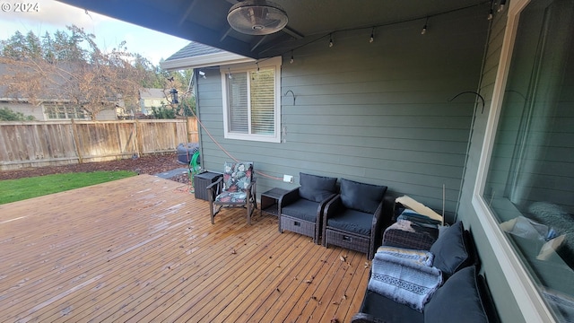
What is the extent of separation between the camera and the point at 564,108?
976 mm

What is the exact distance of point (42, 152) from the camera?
20.2 ft

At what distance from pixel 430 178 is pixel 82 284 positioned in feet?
13.4

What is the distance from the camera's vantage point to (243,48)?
11.4 ft

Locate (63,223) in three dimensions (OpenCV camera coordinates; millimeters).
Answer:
(-3491, 972, 3432)

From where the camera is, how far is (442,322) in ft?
3.67

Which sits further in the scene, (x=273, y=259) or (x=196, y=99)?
(x=196, y=99)

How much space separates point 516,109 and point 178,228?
156 inches

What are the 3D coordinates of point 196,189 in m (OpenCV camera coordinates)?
(-1.84, 0.58, 4.50)

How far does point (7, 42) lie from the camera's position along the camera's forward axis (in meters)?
7.43

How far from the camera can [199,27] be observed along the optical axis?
9.20 ft

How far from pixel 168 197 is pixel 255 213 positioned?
2009 mm

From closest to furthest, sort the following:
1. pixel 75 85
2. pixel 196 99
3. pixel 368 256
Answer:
pixel 368 256, pixel 196 99, pixel 75 85

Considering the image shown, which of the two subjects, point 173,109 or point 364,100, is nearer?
point 364,100

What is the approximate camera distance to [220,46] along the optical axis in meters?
3.11

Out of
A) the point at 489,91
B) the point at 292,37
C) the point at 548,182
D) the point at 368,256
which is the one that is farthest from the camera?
the point at 292,37

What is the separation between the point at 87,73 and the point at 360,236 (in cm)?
1142

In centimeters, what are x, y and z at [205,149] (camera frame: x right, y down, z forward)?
(-185, -28, 501)

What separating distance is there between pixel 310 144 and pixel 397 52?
170 centimetres

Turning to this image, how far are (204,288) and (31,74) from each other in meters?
10.8

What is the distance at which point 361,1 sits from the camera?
2352mm

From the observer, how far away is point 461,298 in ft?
3.69
